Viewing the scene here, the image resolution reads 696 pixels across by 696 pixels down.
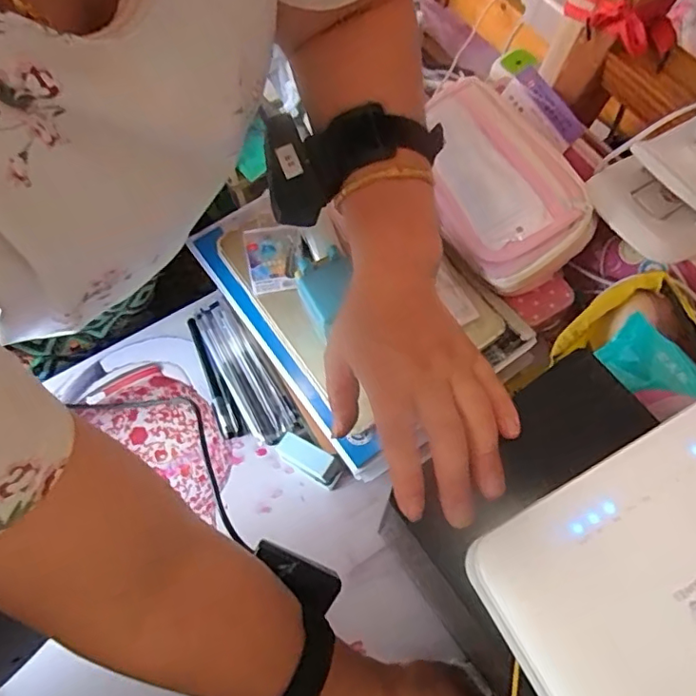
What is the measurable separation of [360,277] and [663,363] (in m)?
0.207

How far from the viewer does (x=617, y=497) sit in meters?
0.247

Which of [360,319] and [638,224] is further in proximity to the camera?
[638,224]

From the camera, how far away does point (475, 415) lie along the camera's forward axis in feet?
0.946

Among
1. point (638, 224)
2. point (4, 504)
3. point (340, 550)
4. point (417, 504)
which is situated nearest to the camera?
point (4, 504)

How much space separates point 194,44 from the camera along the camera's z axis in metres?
0.259

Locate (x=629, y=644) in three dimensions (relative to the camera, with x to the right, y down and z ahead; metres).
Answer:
(0.118, 0.123, 0.224)

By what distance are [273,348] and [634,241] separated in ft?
1.064

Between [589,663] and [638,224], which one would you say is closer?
[589,663]

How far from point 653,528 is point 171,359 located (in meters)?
0.470

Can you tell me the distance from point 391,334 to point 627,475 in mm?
137

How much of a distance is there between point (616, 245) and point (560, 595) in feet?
1.257

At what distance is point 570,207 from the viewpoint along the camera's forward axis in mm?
443

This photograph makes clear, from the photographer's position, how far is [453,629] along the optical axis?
17.55 inches

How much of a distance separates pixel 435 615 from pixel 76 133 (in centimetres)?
43.4

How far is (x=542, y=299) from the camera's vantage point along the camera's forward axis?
1.713 ft

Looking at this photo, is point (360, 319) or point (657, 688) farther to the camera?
point (360, 319)

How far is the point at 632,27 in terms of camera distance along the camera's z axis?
47.4 centimetres

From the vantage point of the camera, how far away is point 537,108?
1.730 feet

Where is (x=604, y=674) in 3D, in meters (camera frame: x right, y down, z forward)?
(0.105, 0.134, 0.221)

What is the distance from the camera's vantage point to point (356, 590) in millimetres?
478

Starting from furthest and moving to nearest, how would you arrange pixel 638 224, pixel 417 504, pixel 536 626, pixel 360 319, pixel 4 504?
1. pixel 638 224
2. pixel 360 319
3. pixel 417 504
4. pixel 536 626
5. pixel 4 504

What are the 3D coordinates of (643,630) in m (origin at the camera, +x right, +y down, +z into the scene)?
(0.124, 0.119, 0.225)
